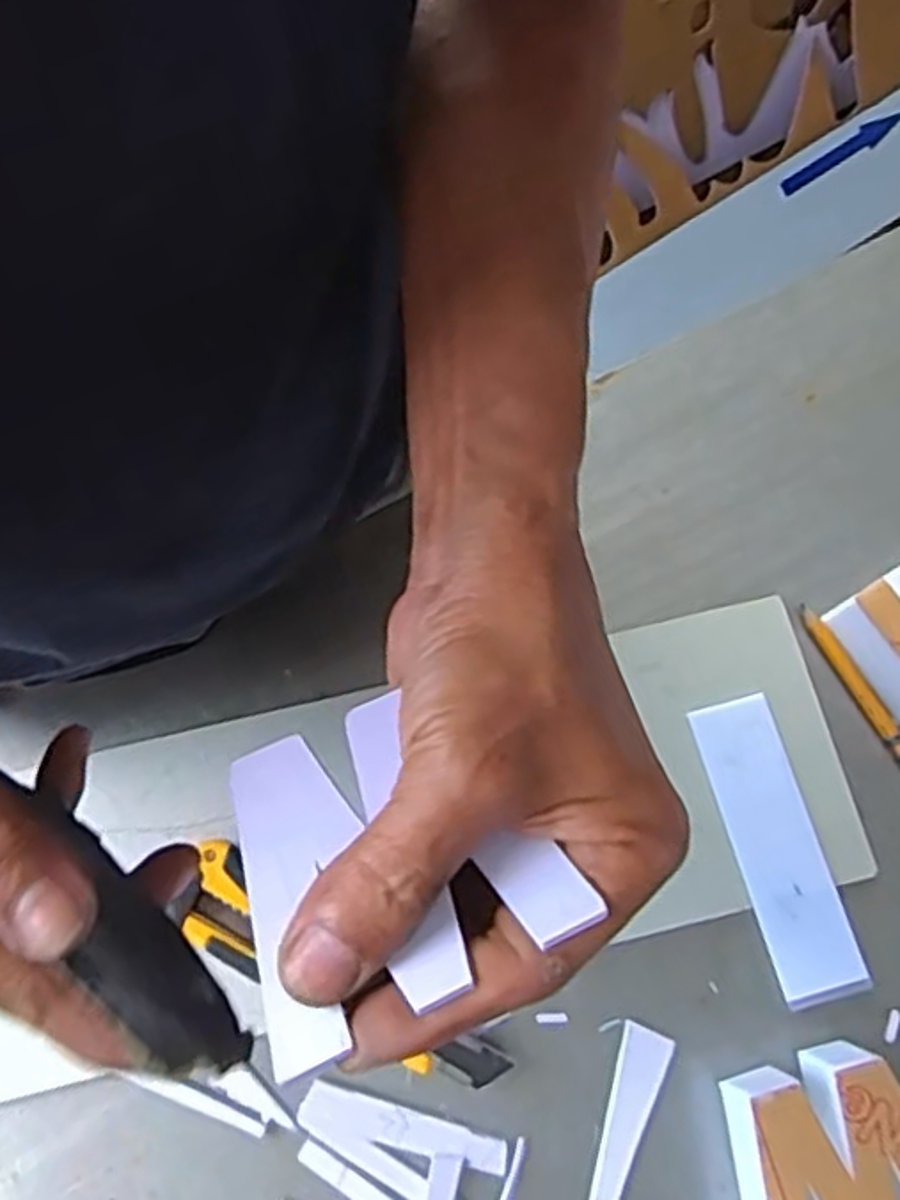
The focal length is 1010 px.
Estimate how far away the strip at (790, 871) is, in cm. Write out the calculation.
Endpoints: (726, 702), (830, 999)
Actual size ≈ 14.5 cm
Size in the image = √((830 - 726)² + (999 - 702)²) = 315 px
Distance from the camera = focal length × actual size / size in the image = 1010 × 14.5 / 315 = 46.5 cm
